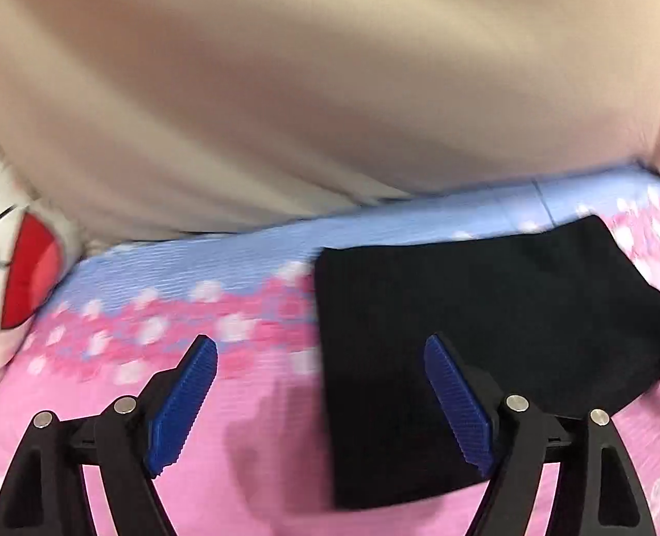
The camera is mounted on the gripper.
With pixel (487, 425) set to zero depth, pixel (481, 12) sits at 10.1 cm.
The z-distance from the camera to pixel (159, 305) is 34.9 cm.
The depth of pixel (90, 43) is 17.5 cm.
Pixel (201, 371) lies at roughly 10.2 cm from the camera.
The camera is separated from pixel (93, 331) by 32.9 cm.
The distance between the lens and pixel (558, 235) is 29.8 cm.
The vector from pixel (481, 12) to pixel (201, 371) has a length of 29.4 cm.
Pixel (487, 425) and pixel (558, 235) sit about 32.7 cm from each other.
